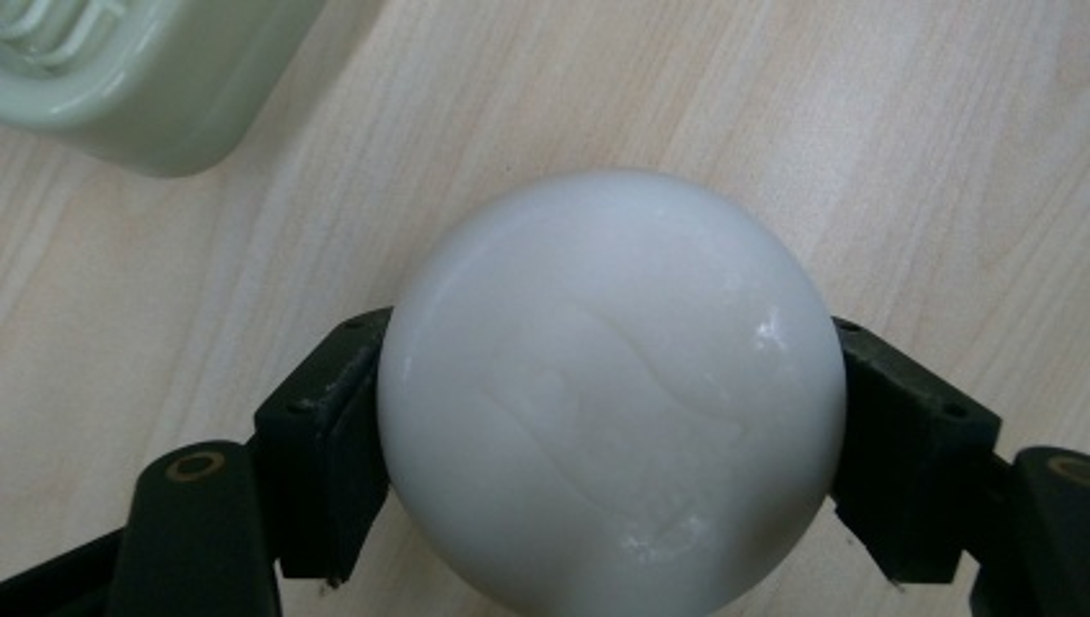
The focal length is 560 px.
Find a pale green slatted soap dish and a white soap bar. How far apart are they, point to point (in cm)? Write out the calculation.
Pale green slatted soap dish: pixel (137, 78), depth ~ 9.1 cm
White soap bar: pixel (610, 376), depth ~ 7.0 cm
Difference across the image ~ 8.9 cm
Depth difference = 9.1 - 7.0 = 2.1 cm
Distance = sqrt(difference across the image**2 + depth difference**2) = sqrt(8.9**2 + 2.1**2) = 9.1 cm
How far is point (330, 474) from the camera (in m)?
0.067
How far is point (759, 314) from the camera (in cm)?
7.2
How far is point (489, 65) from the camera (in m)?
0.122
